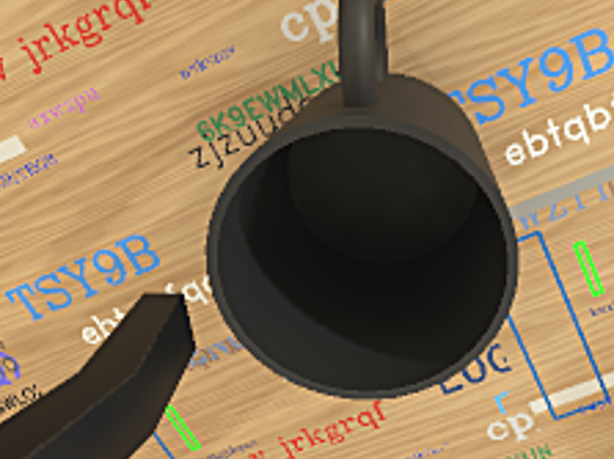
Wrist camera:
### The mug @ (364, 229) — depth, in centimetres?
From the lens, the mug @ (364, 229) is about 24.3 centimetres away.

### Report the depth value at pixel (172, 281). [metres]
Pixel (172, 281) is at a depth of 0.274 metres.

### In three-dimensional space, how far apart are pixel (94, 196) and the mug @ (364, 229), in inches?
Straight-line distance, pixel (94, 196) to the mug @ (364, 229): 4.5 inches.

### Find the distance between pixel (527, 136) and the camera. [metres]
The camera sees pixel (527, 136) at a depth of 0.218 metres.

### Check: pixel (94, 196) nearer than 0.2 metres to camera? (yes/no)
no

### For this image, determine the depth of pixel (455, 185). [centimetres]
In camera coordinates, pixel (455, 185) has a depth of 22.8 centimetres.

